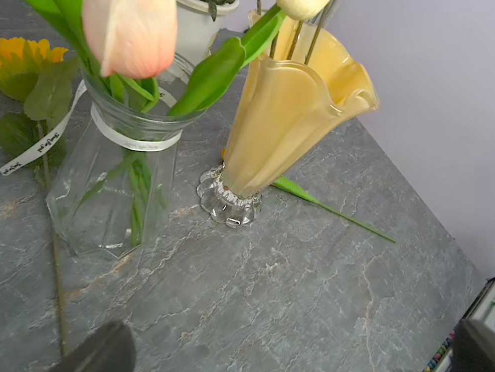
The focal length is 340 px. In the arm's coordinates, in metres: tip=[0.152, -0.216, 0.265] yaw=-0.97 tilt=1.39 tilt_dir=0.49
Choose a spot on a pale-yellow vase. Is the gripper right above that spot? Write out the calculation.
Pale-yellow vase: at (286, 123)
Going straight down, the gripper lands: below the image
Gap right in the image: about 0.044 m
Gap up in the image: about 0.220 m
Image right, in the arm's axes = (cos(yaw), sin(yaw)) = (cos(-0.97), sin(-0.97)) = (0.565, -0.825)
Image up, in the arm's axes = (-sin(yaw), cos(yaw)) = (0.825, 0.565)
Move = gap right * image right + gap up * image up = 0.044 * (0.565, -0.825) + 0.220 * (0.825, 0.565) = (0.206, 0.088) m
Goal = tip + move = (0.152, -0.216) + (0.206, 0.088) = (0.358, -0.128) m
Length of the move = sqrt(0.206^2 + 0.088^2) = 0.224 m
Lined up (within 0.02 m)? 0.224 >= 0.02, so no
